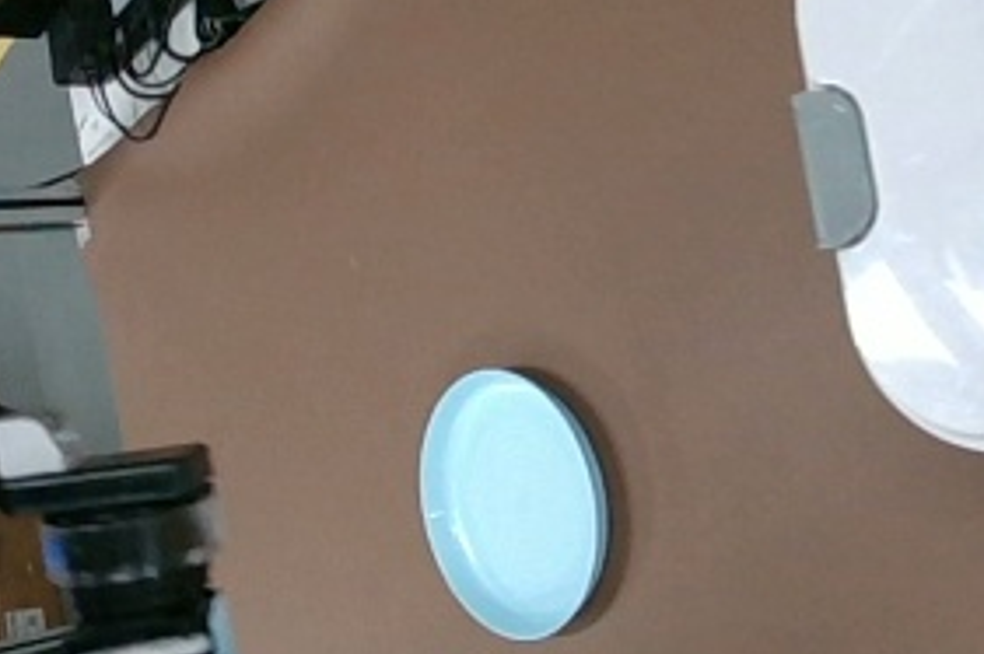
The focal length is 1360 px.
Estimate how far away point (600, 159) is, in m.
0.85
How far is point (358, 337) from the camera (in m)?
1.07
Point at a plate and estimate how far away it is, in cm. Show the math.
Location: (509, 463)
Edge pixels: (514, 372), (514, 638)
Span in pixels = 638 − 372 = 266 px
Real span ≈ 18.2 cm
Depth = focal length × real span ÷ span in pixels = 1360 × 18.2 ÷ 266 = 93.1 cm
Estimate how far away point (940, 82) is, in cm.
50.3
